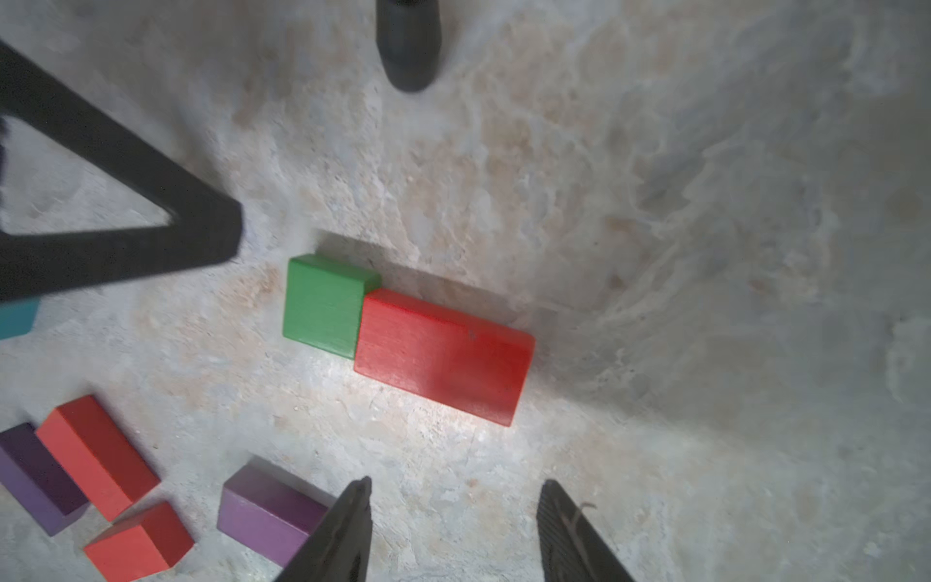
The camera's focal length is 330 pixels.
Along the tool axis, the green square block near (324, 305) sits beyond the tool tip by 4.4 cm.
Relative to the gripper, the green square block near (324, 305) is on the left.
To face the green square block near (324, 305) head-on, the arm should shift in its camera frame up.
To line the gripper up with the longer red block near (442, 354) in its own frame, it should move 0.4 cm to the left and 2.2 cm up.
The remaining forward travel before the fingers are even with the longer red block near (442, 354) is 3.2 cm.
